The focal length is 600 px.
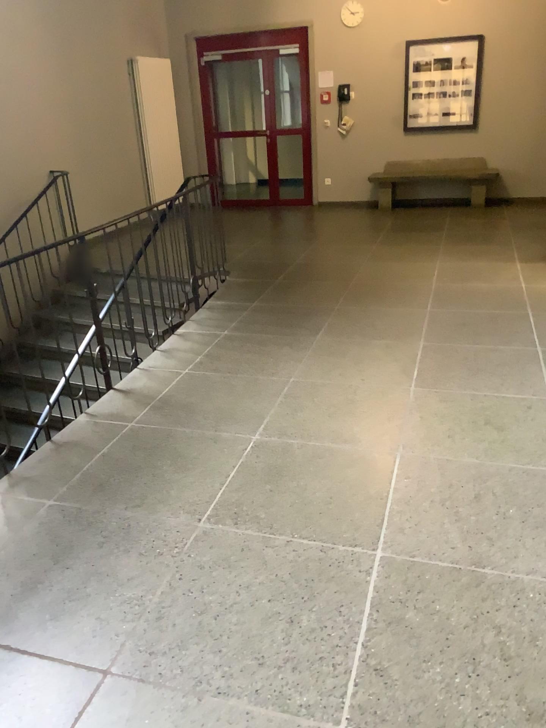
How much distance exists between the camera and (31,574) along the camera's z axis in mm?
2135

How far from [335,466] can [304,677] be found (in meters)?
1.07

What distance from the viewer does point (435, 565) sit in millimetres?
2051

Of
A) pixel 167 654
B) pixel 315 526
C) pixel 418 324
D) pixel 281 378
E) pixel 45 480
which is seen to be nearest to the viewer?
pixel 167 654

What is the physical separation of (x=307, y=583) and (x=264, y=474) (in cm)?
68

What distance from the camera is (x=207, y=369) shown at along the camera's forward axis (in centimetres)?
371

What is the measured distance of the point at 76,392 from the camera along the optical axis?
3379 mm

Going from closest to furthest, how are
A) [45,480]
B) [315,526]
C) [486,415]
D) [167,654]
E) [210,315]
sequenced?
[167,654] → [315,526] → [45,480] → [486,415] → [210,315]

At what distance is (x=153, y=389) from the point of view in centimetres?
349

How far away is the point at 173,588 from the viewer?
203 cm

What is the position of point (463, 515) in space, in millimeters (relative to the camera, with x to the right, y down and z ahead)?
(729, 603, 2289)

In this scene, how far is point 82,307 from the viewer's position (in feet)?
10.3

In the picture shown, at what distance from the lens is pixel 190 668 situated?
1.74 m

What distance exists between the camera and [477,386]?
130 inches

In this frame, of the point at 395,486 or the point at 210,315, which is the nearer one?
the point at 395,486

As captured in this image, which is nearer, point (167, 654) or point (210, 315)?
point (167, 654)

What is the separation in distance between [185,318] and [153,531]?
2551mm

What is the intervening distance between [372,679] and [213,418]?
168cm

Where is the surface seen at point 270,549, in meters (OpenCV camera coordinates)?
(-0.01, 0.70, 2.19)

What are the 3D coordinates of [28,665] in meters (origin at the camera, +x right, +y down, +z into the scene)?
(-0.72, 0.92, 1.79)

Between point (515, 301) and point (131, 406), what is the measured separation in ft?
9.74

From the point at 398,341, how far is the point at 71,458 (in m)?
2.16
